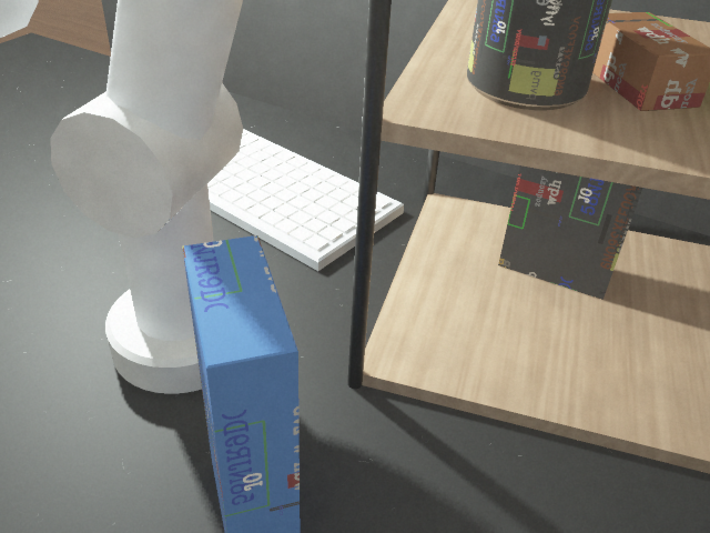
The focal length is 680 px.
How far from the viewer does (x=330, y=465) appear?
1.486 feet

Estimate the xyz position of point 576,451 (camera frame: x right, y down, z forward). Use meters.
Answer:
(0.154, 0.128, 0.471)

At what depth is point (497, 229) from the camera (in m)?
0.661

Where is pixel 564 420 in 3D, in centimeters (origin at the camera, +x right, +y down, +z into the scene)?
(14.7, 10.8, 47.7)

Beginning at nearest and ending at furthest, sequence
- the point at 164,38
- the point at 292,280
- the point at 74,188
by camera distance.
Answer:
1. the point at 164,38
2. the point at 74,188
3. the point at 292,280

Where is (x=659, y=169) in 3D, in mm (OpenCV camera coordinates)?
(156, -50, 348)

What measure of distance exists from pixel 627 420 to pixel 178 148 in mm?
354

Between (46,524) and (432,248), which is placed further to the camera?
(432,248)

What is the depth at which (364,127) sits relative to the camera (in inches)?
14.86

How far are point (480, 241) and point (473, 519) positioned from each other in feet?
0.940

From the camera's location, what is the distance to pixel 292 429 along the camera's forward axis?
31.7 centimetres

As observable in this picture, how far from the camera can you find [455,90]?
1.361 feet

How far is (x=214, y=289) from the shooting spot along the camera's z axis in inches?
12.40

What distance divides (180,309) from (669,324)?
392mm

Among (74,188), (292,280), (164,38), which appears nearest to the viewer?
(164,38)

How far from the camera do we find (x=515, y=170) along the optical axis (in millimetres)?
936

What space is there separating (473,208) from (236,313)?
0.430m

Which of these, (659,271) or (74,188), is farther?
(659,271)

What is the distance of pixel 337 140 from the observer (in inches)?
32.09

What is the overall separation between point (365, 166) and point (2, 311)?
350mm

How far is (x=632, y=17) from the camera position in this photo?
43.5 cm

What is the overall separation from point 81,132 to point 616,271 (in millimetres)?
462

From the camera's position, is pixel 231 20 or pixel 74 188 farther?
pixel 74 188
